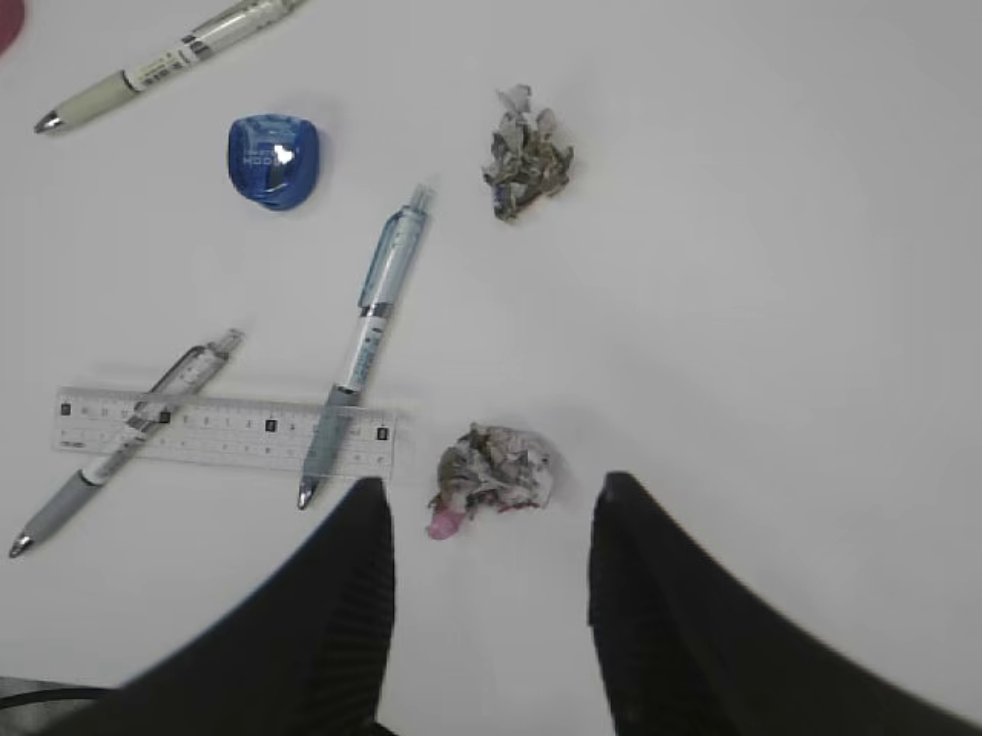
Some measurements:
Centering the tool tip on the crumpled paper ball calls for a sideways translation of 0.6 centimeters right.
